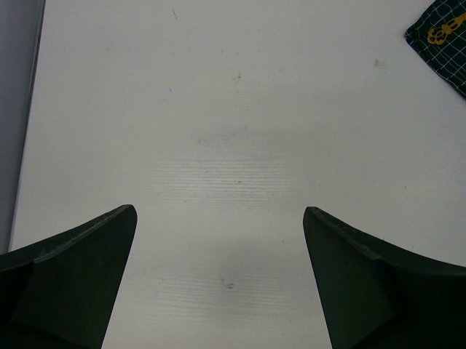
In the photo, does the dark green checked cloth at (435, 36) appear to the left of the hand? no
camera to the dark green checked cloth distance pls
(in inches) Digits only. 15.1
